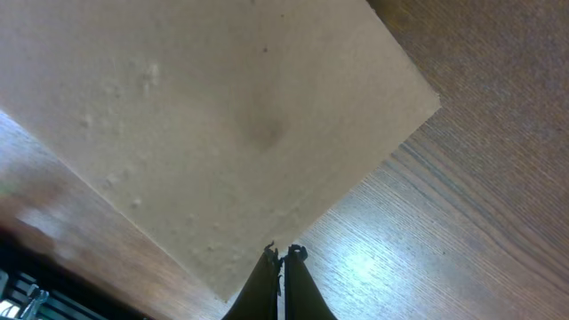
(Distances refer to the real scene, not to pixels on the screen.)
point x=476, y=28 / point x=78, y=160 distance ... 10.0 inches
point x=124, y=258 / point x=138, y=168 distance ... 9.8 inches
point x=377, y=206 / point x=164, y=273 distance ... 9.3 inches
